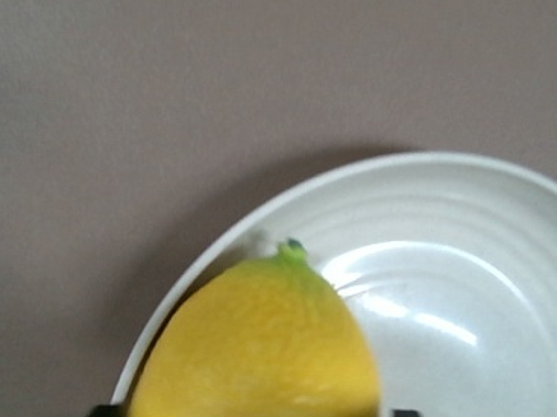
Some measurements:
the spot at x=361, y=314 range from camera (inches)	7
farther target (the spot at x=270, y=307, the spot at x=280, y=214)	spot at x=280, y=214
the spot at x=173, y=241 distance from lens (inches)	7
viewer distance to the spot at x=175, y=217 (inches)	7
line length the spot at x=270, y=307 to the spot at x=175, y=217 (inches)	2
